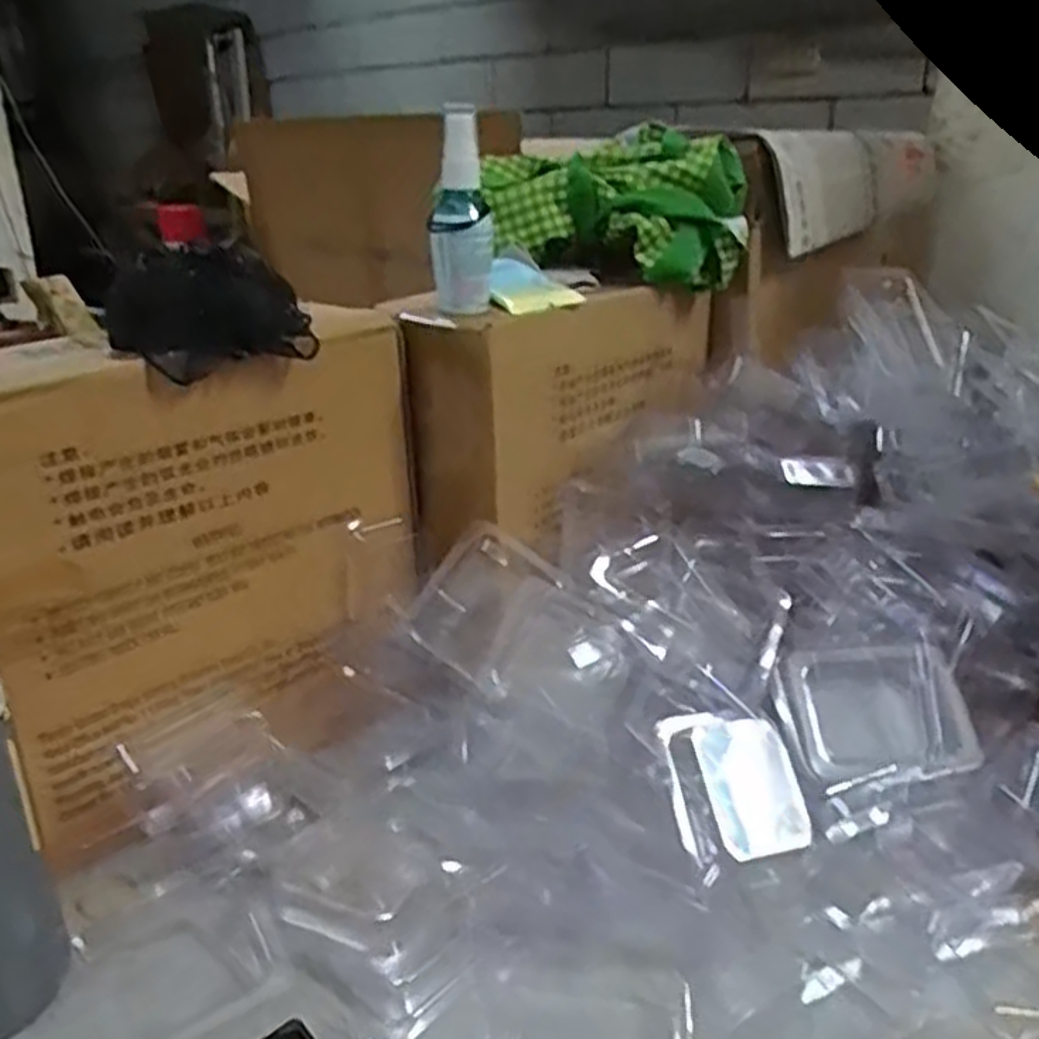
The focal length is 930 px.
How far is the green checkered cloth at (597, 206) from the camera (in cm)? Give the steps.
Endpoints: (481, 179), (746, 218)
Real span ≈ 20.0 cm
Span in pixels = √((746 − 481)² + (218 − 179)²) = 268 px
Distance from the camera = focal length × real span / span in pixels = 930 × 20.0 / 268 = 69.4 cm
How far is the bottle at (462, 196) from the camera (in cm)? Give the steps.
Endpoints: (461, 104), (460, 314)
Real span ≈ 13.0 cm
Span in pixels = √((461 − 460)² + (314 − 104)²) = 210 px
Distance from the camera = focal length × real span / span in pixels = 930 × 13.0 / 210 = 57.6 cm
